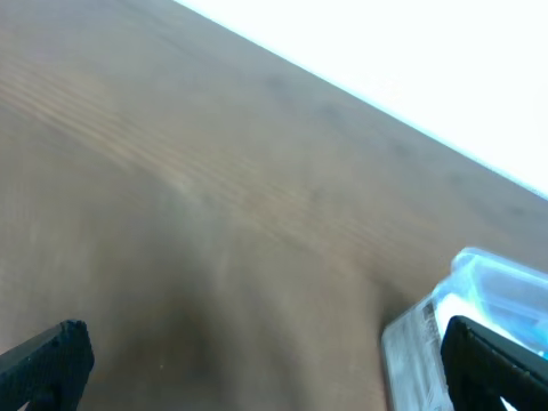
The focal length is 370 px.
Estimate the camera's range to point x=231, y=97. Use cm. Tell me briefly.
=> Around 43.1 cm.
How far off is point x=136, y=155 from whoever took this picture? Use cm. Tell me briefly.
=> Roughly 31.0 cm.
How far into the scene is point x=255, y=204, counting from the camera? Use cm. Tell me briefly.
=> Point x=255, y=204 sits about 33.3 cm away.
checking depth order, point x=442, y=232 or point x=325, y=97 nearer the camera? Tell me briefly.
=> Looks like point x=442, y=232.
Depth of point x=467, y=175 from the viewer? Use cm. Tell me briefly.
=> It's about 56.5 cm away.
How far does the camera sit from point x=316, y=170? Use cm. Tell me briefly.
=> Roughly 40.6 cm.
